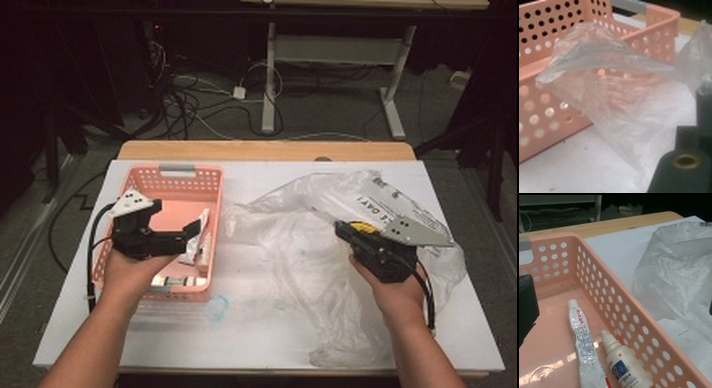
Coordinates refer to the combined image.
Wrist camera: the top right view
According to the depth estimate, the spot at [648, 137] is 17.0 cm from the camera.
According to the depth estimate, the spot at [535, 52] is 51.5 cm from the camera.
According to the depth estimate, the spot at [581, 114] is 34.9 cm from the camera.
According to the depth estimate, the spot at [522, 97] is 30.5 cm from the camera.
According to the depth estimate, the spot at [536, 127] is 32.5 cm from the camera.
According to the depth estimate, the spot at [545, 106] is 32.1 cm from the camera.
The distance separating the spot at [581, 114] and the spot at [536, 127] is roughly 4.4 cm.
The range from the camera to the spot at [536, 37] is 53.7 cm.
